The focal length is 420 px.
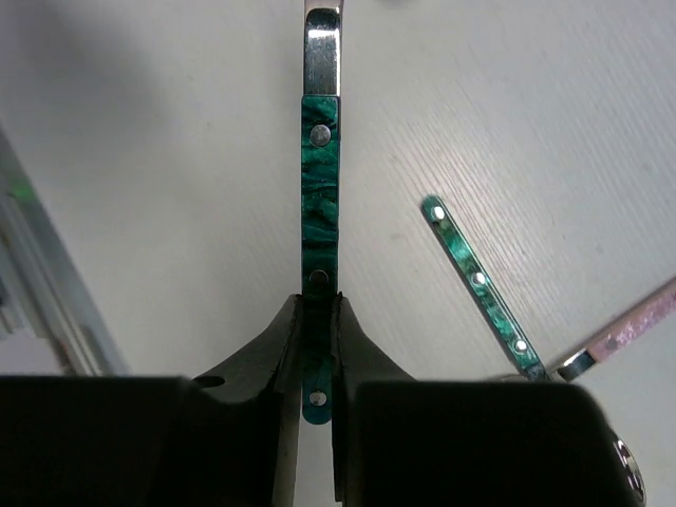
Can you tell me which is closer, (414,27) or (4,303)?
(414,27)

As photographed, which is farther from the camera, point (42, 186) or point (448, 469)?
point (42, 186)

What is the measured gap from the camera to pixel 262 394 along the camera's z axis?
6.4cm

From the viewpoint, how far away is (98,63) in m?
0.283

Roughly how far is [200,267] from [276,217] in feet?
0.205

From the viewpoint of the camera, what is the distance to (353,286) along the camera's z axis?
265 millimetres

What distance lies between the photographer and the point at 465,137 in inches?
9.99

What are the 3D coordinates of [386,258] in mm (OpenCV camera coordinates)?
(30, -1, 262)

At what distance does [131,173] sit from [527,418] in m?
0.304

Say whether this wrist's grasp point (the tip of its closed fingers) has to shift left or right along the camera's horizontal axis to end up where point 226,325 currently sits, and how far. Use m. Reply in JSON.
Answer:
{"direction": "left", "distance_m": 0.068}

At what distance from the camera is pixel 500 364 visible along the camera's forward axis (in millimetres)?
254

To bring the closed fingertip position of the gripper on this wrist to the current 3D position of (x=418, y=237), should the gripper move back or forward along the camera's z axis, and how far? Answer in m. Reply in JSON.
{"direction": "forward", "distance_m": 0.109}

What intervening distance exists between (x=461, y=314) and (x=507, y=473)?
23.7 centimetres

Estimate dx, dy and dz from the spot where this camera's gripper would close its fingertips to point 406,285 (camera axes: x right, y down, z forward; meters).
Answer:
(0.049, 0.000, 0.111)

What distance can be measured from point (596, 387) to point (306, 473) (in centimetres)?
19.0

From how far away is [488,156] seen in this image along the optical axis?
252 millimetres

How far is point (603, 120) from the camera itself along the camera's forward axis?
24.3 centimetres

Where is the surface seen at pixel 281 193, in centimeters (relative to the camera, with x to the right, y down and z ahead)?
(-3.7, -4.3, 26.9)

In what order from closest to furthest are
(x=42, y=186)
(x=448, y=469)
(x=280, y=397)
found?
(x=448, y=469) < (x=280, y=397) < (x=42, y=186)

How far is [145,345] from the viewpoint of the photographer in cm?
28.4

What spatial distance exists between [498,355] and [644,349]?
0.085 meters

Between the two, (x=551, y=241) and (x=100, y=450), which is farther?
(x=551, y=241)

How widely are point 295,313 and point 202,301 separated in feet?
0.571

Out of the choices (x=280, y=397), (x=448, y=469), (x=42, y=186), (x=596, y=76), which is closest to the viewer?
(x=448, y=469)

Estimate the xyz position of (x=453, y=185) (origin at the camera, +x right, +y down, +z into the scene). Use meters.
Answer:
(0.071, -0.046, 0.255)

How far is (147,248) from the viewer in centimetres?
28.2

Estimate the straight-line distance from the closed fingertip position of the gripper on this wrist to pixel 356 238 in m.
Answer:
0.120
